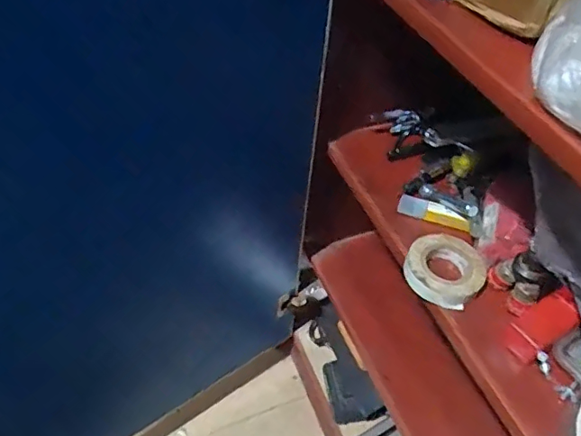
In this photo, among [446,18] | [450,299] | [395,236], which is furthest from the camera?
[395,236]

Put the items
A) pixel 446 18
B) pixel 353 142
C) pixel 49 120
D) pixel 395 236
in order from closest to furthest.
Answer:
pixel 49 120 → pixel 446 18 → pixel 395 236 → pixel 353 142

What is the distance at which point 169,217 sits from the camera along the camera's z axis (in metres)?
0.64

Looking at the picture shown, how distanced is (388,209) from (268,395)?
572 millimetres

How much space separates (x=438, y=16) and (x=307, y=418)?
0.80 metres

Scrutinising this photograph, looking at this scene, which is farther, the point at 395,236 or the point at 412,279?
the point at 395,236

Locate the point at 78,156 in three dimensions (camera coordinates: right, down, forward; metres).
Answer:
(-0.184, -0.054, 0.445)

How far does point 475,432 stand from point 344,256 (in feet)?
1.06

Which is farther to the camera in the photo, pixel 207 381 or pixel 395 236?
pixel 207 381

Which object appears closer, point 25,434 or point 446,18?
point 446,18

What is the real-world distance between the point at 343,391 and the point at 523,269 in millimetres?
484

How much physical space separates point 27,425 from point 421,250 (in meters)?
0.58

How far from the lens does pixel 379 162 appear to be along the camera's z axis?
0.67 m

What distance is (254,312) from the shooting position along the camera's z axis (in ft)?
2.84

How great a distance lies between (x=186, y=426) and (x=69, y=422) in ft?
0.89

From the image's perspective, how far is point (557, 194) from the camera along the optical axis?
44.2 centimetres

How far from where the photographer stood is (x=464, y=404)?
0.68 m

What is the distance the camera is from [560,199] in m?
0.44

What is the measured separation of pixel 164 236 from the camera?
2.148 ft

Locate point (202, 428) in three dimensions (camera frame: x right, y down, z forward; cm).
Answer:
(-16.7, 39.7, 96.8)

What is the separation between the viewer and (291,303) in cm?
91.7

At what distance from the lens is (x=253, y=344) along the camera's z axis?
0.91 meters

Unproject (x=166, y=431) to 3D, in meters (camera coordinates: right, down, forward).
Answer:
(-0.234, 0.401, 0.964)
